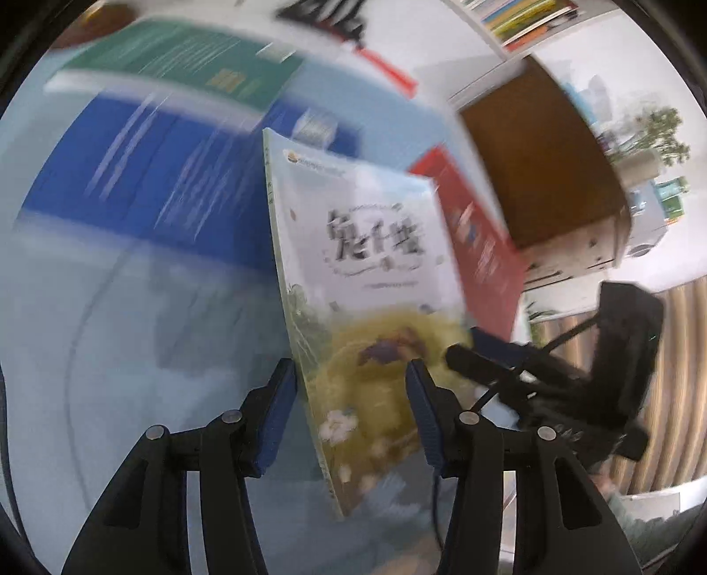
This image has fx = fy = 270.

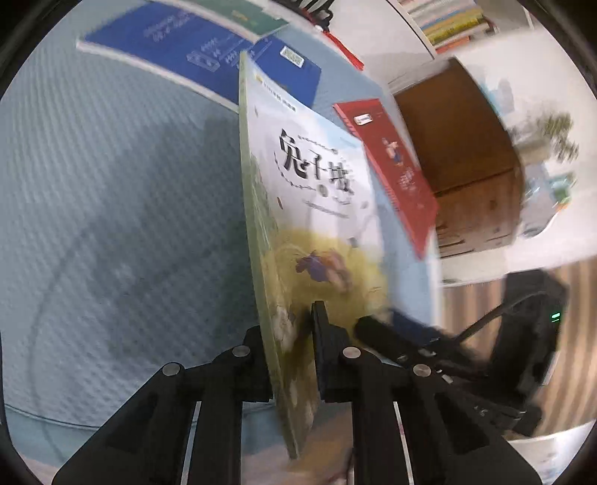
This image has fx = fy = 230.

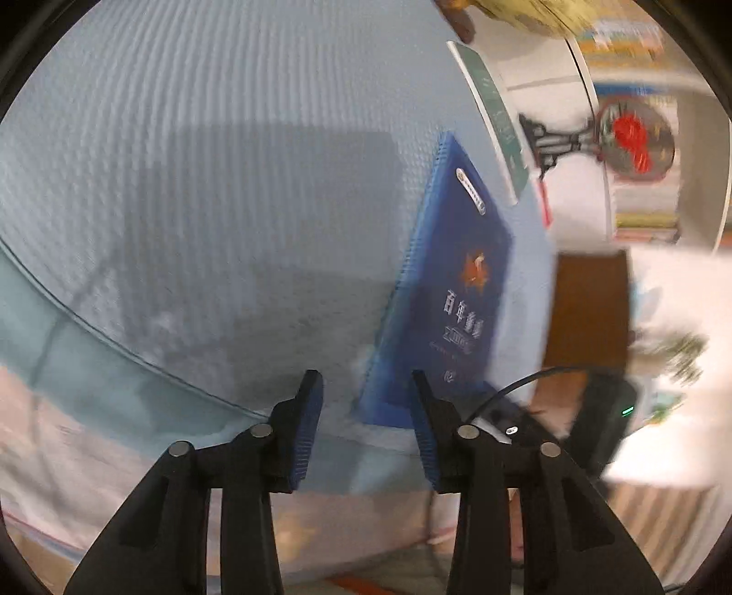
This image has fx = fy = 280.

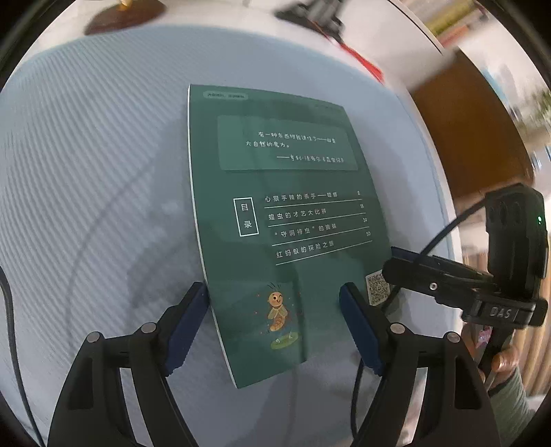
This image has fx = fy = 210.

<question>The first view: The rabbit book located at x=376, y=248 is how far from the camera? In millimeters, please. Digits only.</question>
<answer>184</answer>
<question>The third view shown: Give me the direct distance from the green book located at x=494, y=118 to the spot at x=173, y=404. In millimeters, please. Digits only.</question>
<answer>379</answer>
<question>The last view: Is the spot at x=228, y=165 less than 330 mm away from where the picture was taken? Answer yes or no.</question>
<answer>Yes</answer>
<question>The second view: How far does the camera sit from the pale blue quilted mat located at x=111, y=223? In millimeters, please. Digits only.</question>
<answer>81</answer>
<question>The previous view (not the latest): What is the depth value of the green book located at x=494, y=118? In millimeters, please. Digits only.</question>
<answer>252</answer>
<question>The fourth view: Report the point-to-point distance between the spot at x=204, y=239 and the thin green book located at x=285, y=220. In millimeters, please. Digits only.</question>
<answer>61</answer>
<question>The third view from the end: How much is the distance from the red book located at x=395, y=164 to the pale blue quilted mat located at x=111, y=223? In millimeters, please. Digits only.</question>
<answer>311</answer>
